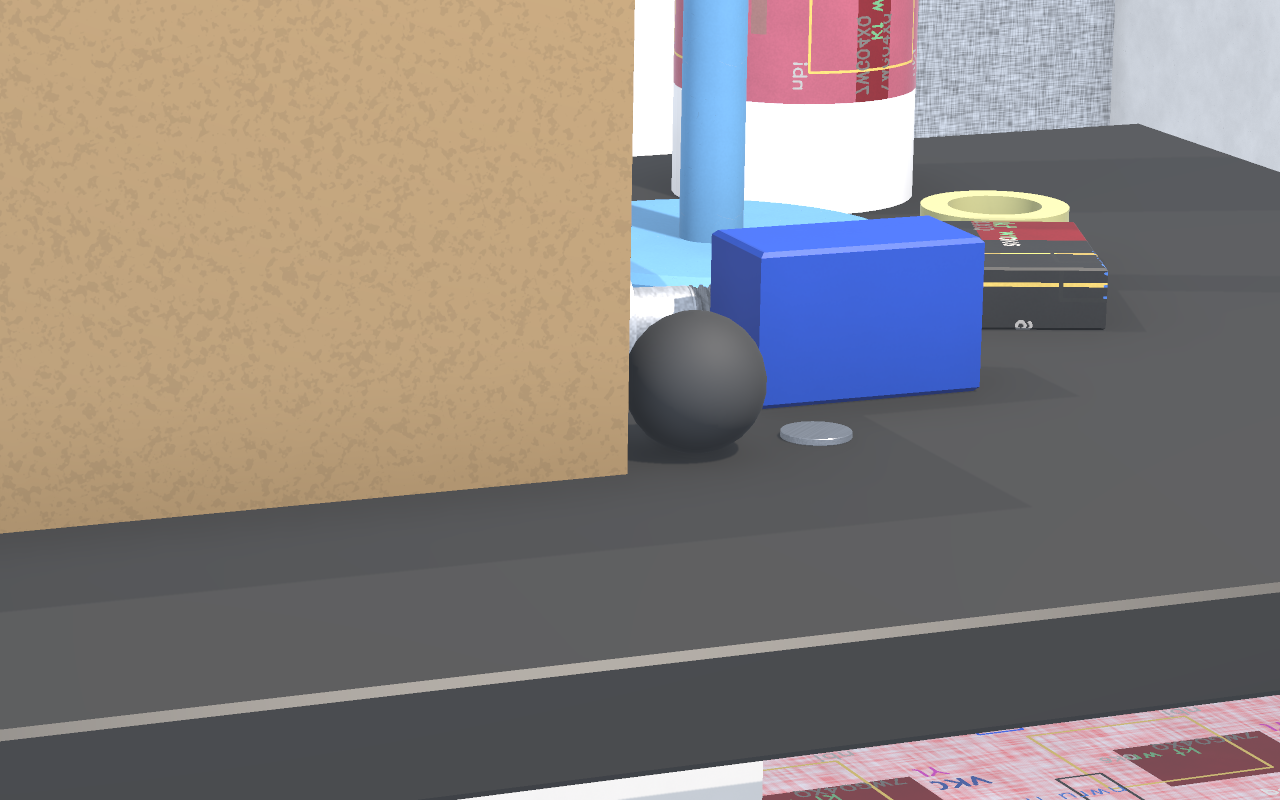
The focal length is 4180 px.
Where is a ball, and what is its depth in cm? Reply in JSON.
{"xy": [696, 381], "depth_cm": 114.1}
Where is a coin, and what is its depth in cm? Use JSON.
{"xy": [816, 433], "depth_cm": 117.9}
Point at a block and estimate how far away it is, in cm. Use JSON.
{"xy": [855, 306], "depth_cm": 121.5}
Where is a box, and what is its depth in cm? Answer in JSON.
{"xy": [1039, 276], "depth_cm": 131.2}
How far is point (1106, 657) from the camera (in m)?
1.033
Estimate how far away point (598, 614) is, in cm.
101.4
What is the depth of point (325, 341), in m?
1.097
